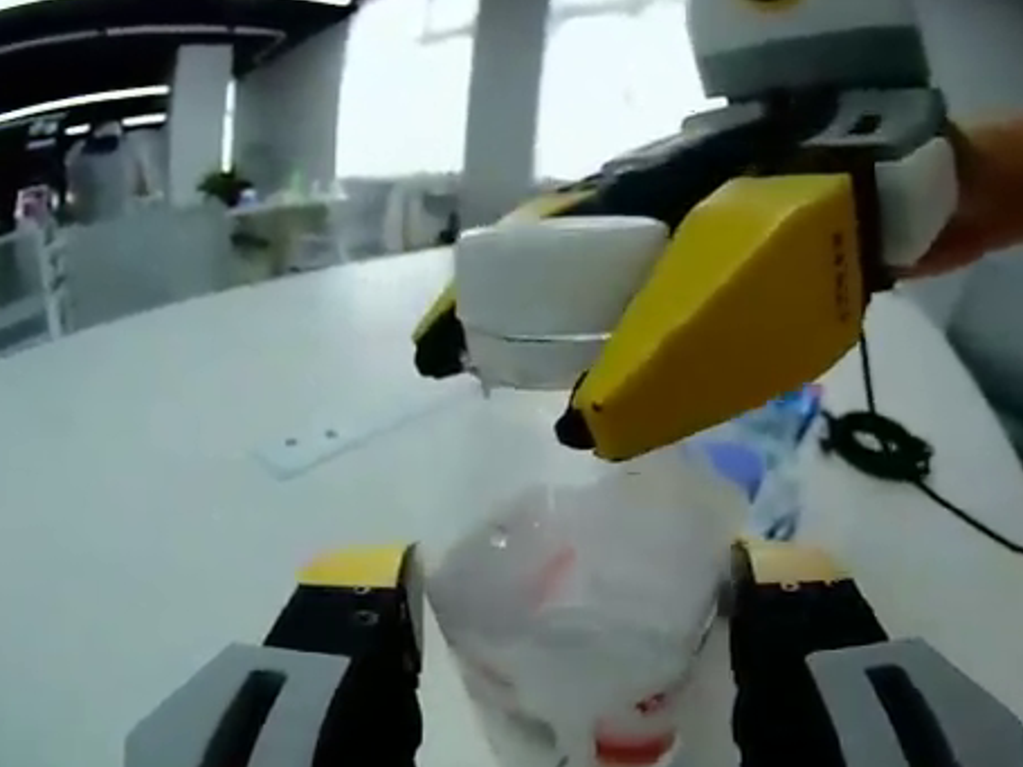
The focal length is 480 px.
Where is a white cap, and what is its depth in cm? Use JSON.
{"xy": [547, 289], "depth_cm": 6.0}
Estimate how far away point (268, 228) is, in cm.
316.8
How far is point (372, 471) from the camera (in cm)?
31.3
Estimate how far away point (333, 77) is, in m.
3.59
